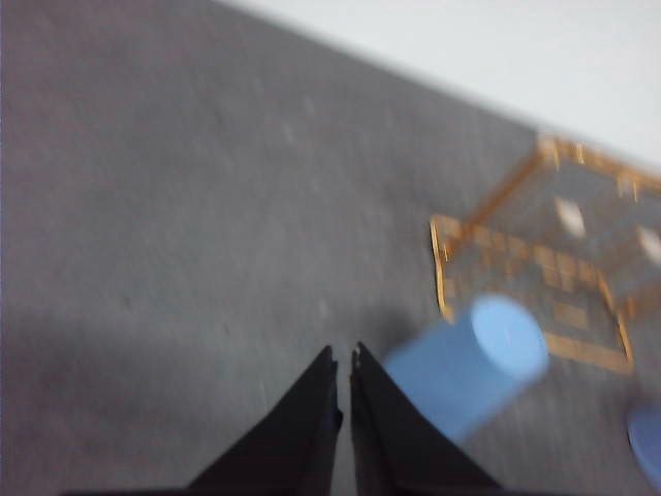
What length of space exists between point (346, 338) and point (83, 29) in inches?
17.48

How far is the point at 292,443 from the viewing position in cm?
7.9

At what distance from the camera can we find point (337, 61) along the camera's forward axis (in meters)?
0.69

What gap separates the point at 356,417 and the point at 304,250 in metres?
0.34

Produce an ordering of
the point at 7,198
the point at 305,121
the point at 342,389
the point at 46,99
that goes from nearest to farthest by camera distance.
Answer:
the point at 342,389, the point at 7,198, the point at 46,99, the point at 305,121

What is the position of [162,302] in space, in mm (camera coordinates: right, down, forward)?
(-136, 41, 352)

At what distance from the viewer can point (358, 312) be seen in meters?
0.41

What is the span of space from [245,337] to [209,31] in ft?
1.44

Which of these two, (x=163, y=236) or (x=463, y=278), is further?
(x=463, y=278)

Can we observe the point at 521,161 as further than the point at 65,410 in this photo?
Yes

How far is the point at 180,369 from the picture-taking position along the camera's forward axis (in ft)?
1.07

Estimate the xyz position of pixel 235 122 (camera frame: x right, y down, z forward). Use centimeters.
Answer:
(-11.8, -13.6, 51.2)

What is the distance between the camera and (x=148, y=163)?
43.1 centimetres

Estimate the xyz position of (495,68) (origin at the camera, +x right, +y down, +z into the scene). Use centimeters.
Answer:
(23.3, -27.5, 72.5)

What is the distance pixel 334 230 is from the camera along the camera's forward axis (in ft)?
1.53

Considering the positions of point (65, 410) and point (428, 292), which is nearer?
point (65, 410)

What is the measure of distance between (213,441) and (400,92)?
56.1 centimetres

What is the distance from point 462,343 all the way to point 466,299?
17.7 cm

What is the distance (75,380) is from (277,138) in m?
0.32

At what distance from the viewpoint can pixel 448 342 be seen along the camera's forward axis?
12.46 inches

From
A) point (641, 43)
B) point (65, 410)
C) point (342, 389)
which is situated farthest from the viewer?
point (641, 43)

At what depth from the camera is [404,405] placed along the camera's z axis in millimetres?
92

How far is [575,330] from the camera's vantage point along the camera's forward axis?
0.51 m
